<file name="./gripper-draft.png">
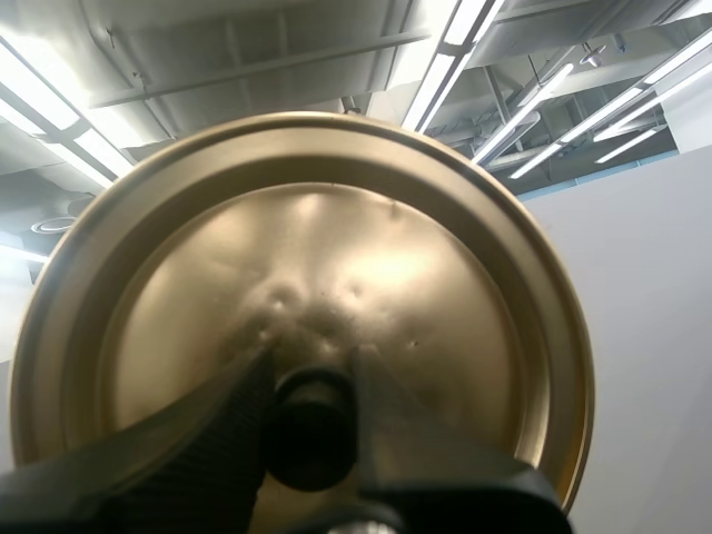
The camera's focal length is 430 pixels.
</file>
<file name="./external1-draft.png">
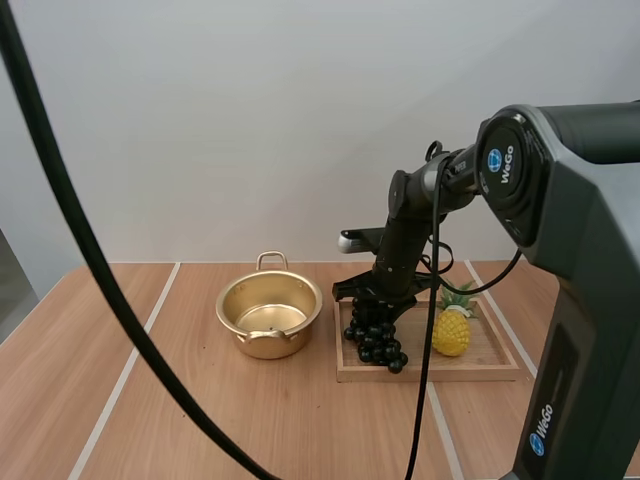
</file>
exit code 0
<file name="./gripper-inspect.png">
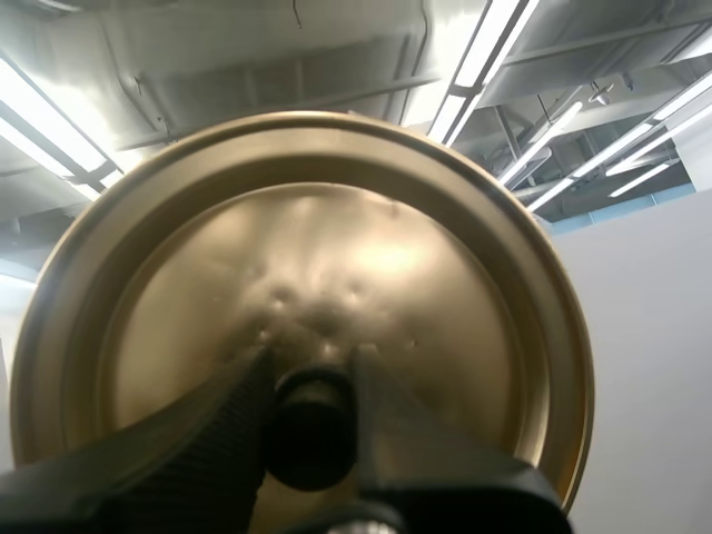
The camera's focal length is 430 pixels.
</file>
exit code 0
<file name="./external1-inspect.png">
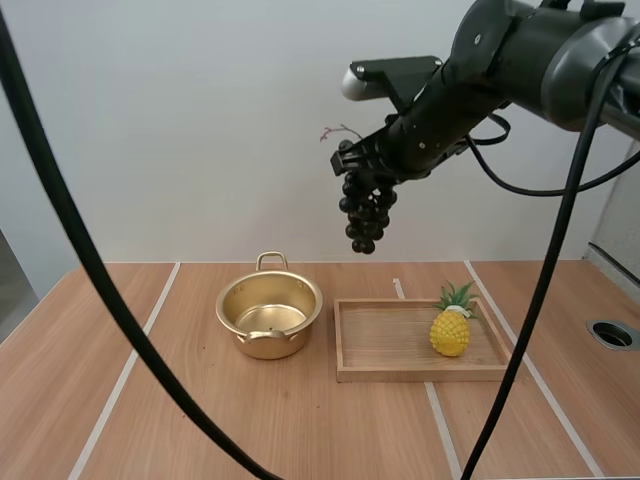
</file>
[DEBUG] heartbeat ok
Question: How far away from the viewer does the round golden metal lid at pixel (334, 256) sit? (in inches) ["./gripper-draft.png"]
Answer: 5.7 in

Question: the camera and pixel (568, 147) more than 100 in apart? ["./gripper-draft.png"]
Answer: yes

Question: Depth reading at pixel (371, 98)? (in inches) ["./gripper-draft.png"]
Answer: 129.0 in

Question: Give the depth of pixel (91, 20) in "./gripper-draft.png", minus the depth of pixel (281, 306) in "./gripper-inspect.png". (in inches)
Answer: 59.3 in

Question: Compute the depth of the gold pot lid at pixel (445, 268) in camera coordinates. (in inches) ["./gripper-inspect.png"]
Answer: 5.8 in

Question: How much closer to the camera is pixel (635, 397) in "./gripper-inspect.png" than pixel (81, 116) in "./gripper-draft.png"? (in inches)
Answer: 55.2 in

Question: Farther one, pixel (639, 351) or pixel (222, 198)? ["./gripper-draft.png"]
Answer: pixel (639, 351)

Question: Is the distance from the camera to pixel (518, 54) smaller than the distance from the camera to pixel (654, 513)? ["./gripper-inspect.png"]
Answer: no

